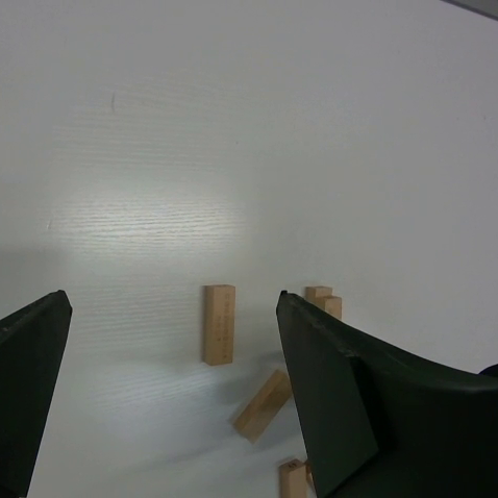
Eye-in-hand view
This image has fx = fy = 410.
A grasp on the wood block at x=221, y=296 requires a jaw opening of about 2.8 centimeters.
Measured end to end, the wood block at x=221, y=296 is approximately 7.5 centimeters.
